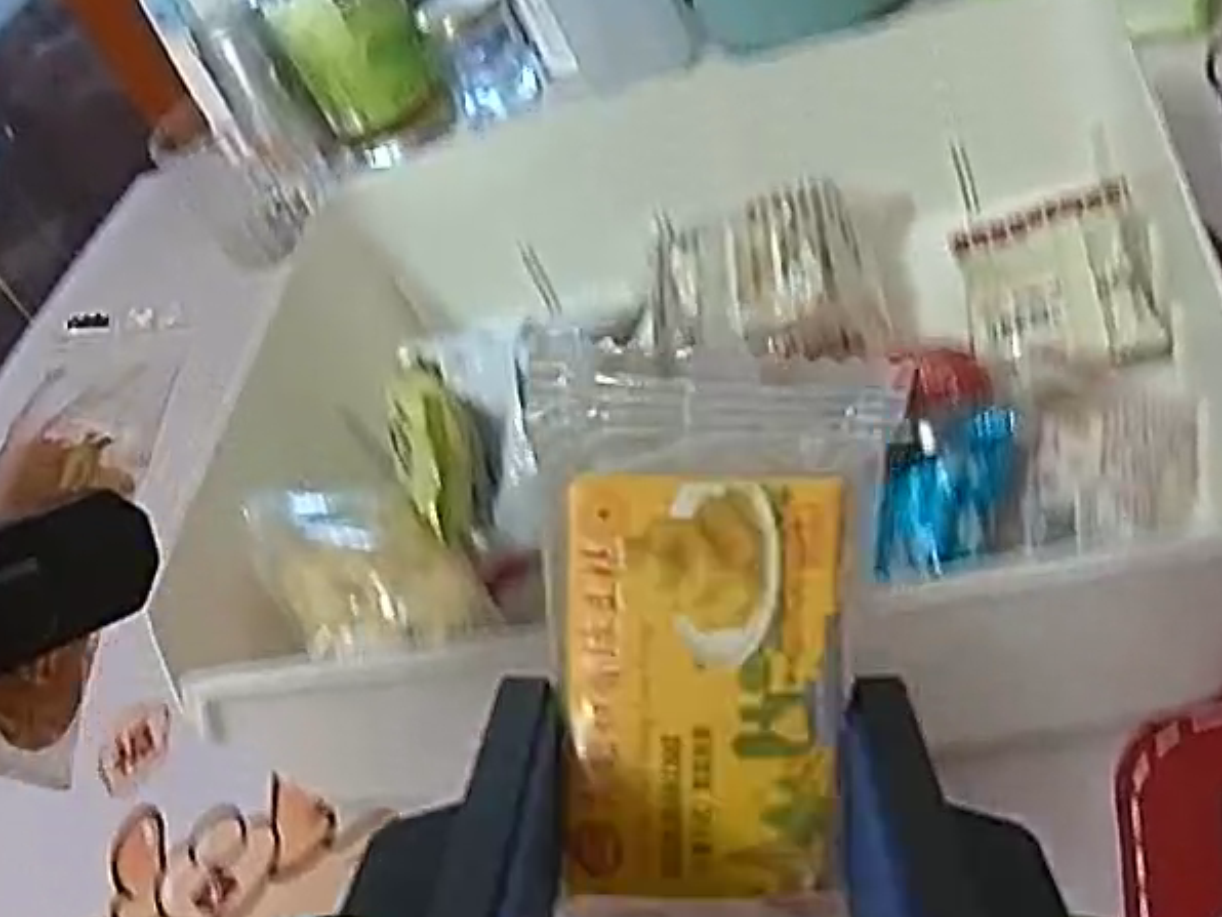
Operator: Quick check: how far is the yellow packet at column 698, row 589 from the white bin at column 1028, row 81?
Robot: 0.369 m
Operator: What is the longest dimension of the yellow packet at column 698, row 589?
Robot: 0.039 m
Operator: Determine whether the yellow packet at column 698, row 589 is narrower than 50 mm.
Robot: Yes
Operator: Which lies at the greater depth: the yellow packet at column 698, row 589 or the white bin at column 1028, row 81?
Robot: The white bin
